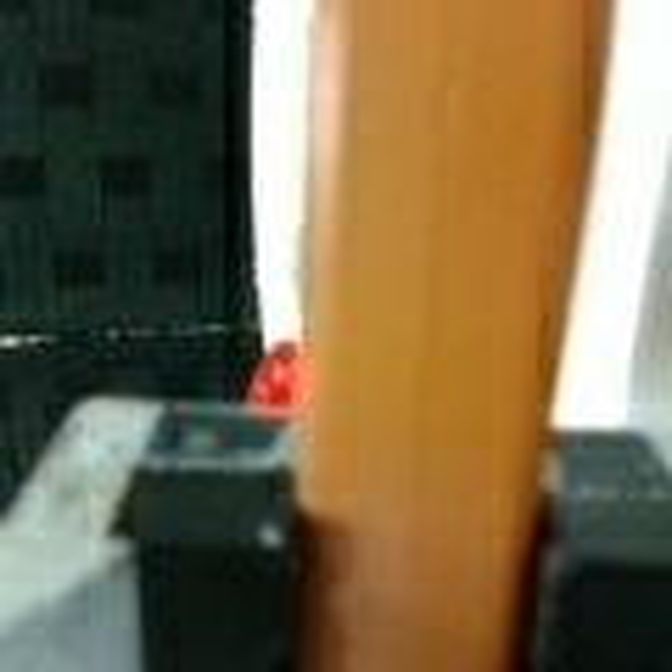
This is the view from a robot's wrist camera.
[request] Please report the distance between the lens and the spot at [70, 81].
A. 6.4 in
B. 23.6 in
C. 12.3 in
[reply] B. 23.6 in
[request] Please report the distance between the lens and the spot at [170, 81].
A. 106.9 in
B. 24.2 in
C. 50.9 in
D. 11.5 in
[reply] B. 24.2 in
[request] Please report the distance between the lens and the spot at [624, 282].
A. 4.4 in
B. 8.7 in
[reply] A. 4.4 in
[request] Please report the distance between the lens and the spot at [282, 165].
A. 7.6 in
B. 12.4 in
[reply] B. 12.4 in
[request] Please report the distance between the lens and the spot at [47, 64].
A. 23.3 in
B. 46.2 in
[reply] A. 23.3 in
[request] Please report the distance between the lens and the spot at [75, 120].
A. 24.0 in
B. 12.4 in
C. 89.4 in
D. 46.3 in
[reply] A. 24.0 in
